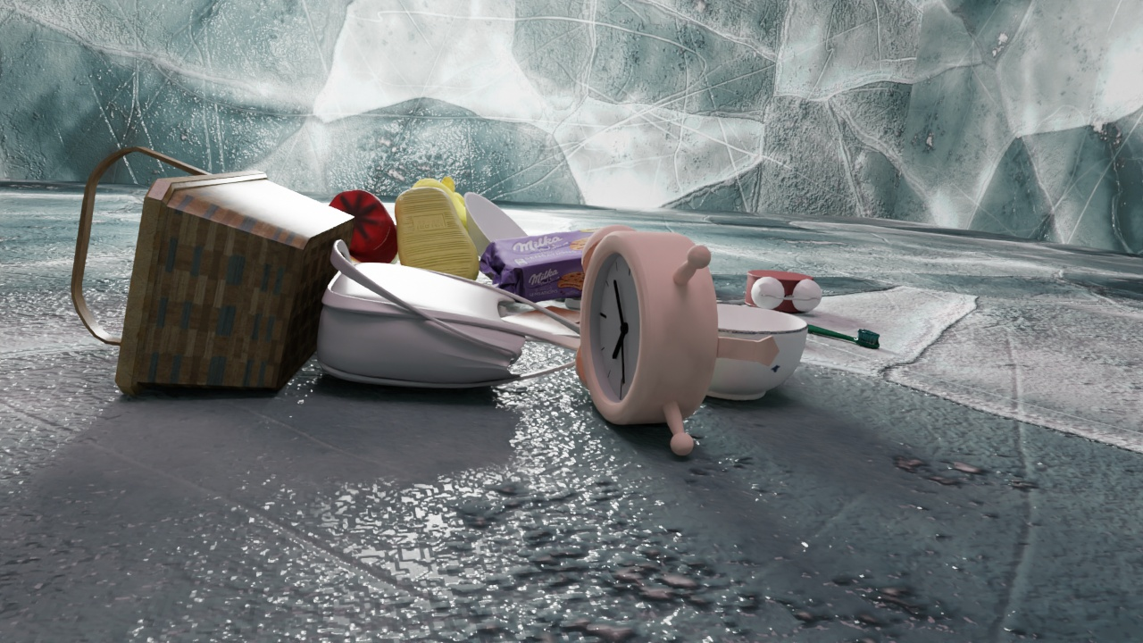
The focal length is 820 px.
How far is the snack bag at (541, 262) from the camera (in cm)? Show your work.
Endpoints: (481, 271), (583, 264)
Real size ≈ 12.3 cm
Size in pixels = √((583 − 481)² + (271 − 264)²) = 102 px
Depth = focal length × real size ÷ size in pixels = 820 × 12.3 ÷ 102 = 98.9 cm
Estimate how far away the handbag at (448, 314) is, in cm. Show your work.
Endpoints: (325, 290), (571, 365)
Real size ≈ 21.1 cm
Size in pixels = √((571 − 325)² + (365 − 290)²) = 257 px
Depth = focal length × real size ÷ size in pixels = 820 × 21.1 ÷ 257 = 67.3 cm
